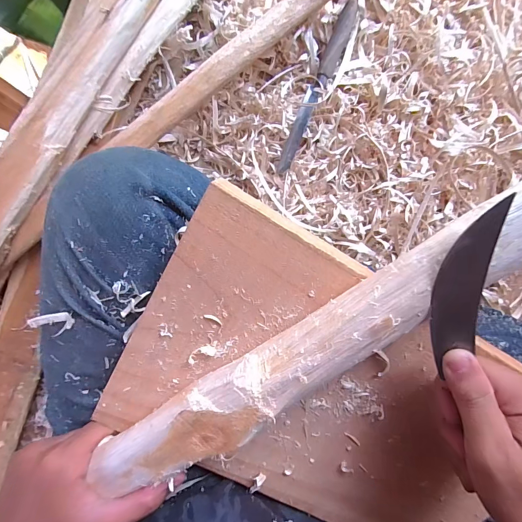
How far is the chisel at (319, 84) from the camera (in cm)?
41.0
